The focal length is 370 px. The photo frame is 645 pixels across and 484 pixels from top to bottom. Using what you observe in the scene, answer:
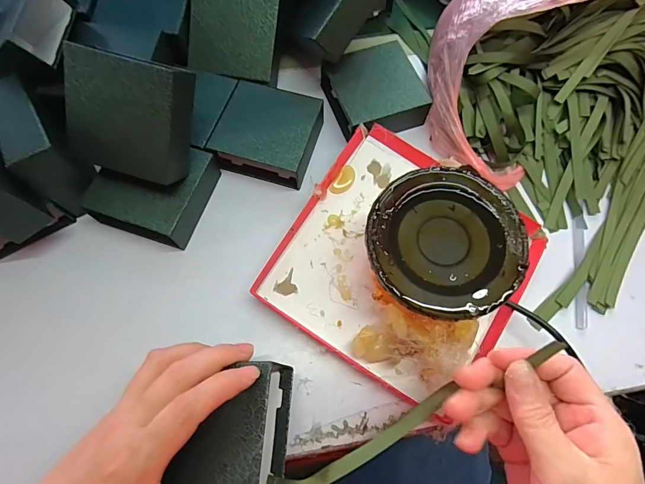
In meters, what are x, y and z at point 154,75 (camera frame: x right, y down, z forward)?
(-0.126, -0.125, 0.276)

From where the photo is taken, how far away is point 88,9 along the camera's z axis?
14.47 inches

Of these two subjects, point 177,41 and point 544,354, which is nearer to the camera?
point 544,354

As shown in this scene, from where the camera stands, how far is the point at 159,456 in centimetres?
19.9

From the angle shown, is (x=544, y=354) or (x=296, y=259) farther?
(x=296, y=259)

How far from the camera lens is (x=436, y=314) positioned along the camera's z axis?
254 millimetres

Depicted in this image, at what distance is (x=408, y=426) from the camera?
0.262 m

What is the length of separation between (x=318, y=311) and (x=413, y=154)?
7.03 inches

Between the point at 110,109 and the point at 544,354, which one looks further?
the point at 110,109

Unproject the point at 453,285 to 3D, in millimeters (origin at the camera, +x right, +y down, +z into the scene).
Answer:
(95, 31, 266)

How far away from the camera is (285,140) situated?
356 millimetres

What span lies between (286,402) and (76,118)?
28.3 centimetres

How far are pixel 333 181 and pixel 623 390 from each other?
1.011 feet

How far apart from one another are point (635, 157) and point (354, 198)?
296 millimetres

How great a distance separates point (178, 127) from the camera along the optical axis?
0.298 metres

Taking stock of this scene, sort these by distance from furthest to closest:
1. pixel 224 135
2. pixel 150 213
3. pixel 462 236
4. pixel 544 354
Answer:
pixel 224 135, pixel 150 213, pixel 462 236, pixel 544 354

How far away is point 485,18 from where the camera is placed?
35.5cm

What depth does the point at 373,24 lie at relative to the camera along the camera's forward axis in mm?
467

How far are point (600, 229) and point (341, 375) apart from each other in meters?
0.288

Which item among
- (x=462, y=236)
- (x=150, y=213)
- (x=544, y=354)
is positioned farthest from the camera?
(x=150, y=213)

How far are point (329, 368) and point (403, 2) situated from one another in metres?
0.468

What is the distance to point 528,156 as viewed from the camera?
38.5cm

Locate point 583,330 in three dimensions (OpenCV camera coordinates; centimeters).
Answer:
(23.1, 7.8, 32.4)
